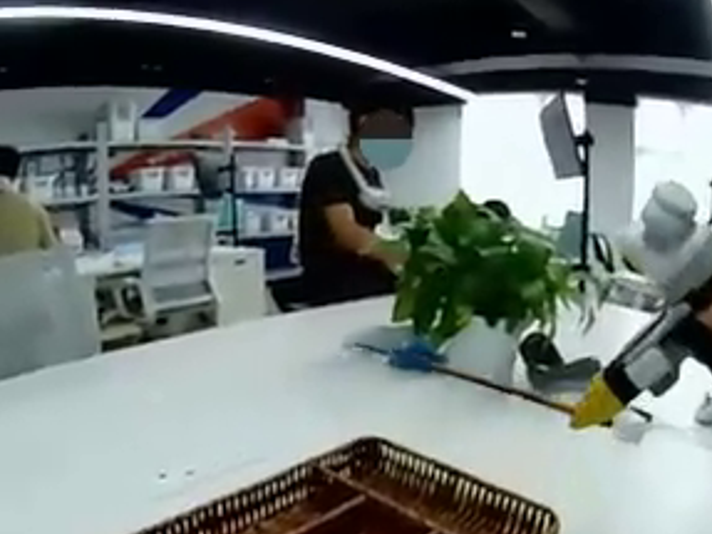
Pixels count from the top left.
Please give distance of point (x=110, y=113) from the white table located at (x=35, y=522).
About 5693mm apart.
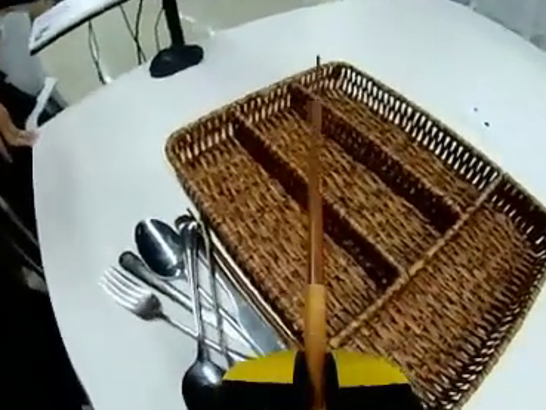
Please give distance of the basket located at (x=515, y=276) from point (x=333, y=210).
About 200mm apart.
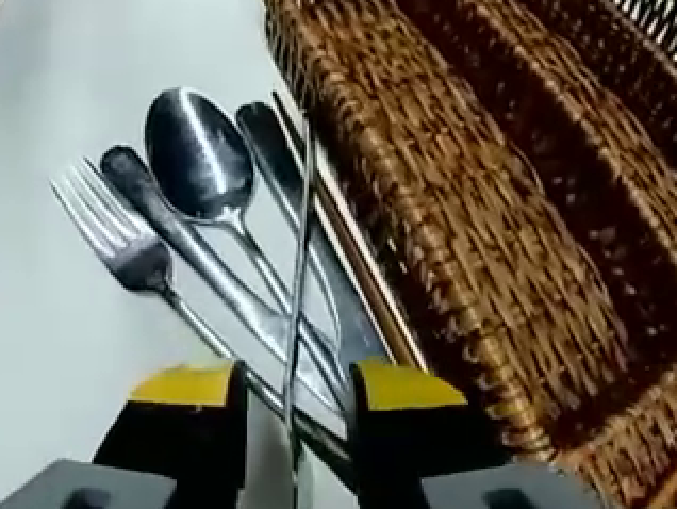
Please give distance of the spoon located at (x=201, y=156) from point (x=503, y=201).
About 129mm apart.
